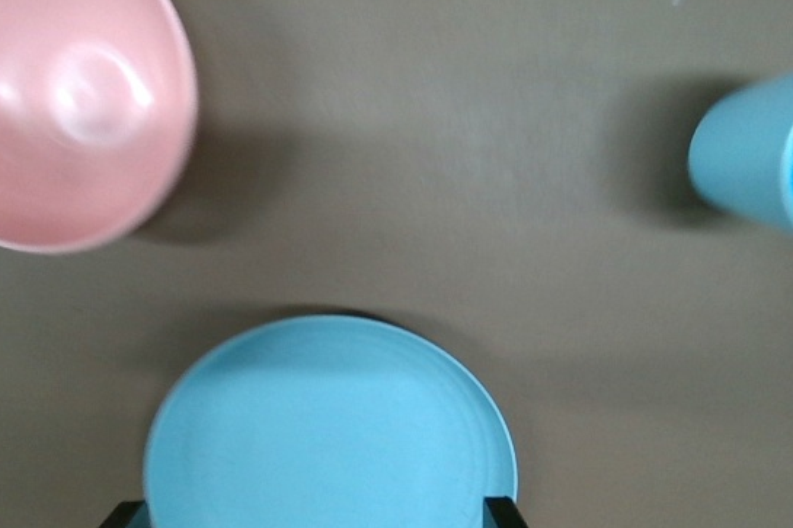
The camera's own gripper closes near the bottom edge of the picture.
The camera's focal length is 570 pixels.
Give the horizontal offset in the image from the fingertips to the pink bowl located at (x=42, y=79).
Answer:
5.3 inches to the left, roughly.
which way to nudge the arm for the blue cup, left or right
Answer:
Looks like right.
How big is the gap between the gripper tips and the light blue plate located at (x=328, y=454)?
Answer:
I'd put it at 6.3 inches.
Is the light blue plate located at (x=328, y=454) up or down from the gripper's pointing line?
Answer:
It's down in the gripper's frame.
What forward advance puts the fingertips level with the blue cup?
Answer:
Still 2.7 inches.
